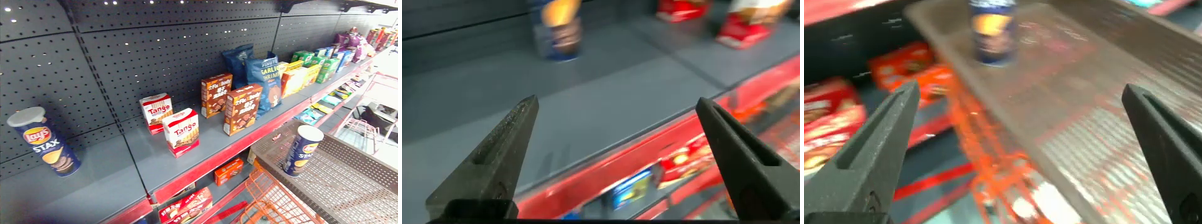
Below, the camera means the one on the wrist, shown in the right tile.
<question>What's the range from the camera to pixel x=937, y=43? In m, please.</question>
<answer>Its depth is about 0.398 m.</answer>
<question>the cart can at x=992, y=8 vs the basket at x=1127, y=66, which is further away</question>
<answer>The basket.</answer>
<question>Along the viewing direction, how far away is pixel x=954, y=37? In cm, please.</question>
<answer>About 54.0 cm from the camera.</answer>
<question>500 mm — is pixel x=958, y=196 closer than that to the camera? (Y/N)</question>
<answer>N</answer>
